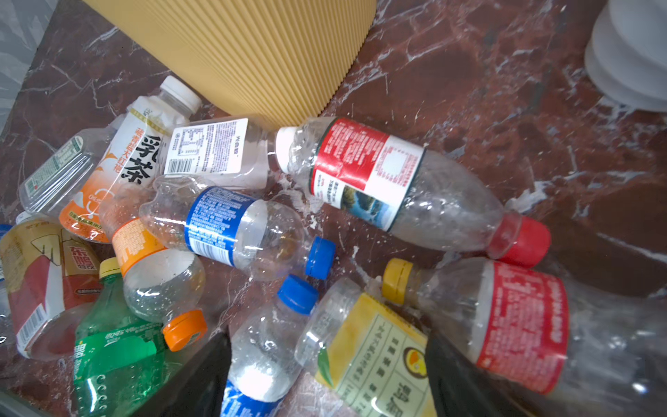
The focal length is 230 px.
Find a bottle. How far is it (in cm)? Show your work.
Location: (251, 233)
Edge pixels: (154, 199), (331, 265)
Size in pixels = sqrt((331 - 154)^2 + (265 - 199)^2) = 189 px
True size: about 14.8 cm
Distance from the camera = focal length * true size / size in pixels = 230 * 14.8 / 189 = 18.0 cm
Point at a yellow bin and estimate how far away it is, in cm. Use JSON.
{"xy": [265, 55], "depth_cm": 16.9}
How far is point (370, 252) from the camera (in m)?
0.204
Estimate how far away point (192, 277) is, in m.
0.220
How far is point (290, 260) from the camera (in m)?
0.186
